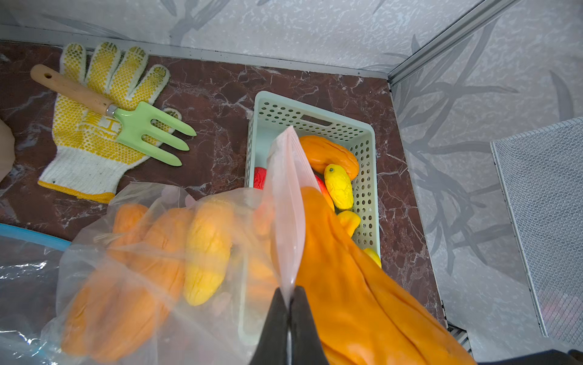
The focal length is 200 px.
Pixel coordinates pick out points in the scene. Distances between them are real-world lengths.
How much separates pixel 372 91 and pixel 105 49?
22.69 inches

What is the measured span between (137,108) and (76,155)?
0.320 feet

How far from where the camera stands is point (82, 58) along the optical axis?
11.55 inches

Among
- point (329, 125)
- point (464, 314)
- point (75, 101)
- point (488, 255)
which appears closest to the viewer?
point (75, 101)

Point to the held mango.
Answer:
[362,284]

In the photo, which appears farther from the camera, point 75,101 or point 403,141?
point 403,141

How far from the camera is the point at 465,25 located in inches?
18.68

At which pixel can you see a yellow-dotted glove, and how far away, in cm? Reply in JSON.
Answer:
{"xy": [78, 151], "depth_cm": 27.3}

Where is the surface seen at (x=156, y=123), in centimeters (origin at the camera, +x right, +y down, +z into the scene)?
(-21.3, -8.7, 32.5)

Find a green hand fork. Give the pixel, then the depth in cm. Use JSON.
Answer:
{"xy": [148, 133], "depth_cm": 31.4}

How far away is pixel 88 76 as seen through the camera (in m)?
0.295

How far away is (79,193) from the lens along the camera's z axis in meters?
0.266

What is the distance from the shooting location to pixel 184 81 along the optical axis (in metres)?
0.359

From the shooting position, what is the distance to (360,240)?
415 mm

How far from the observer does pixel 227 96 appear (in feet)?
1.274

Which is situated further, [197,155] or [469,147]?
[469,147]

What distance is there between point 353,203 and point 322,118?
0.180 meters

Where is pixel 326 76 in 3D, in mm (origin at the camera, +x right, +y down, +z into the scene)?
(89, -244, 504)

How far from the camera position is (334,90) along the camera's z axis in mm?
509

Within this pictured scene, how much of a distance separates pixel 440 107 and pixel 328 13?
0.395 meters
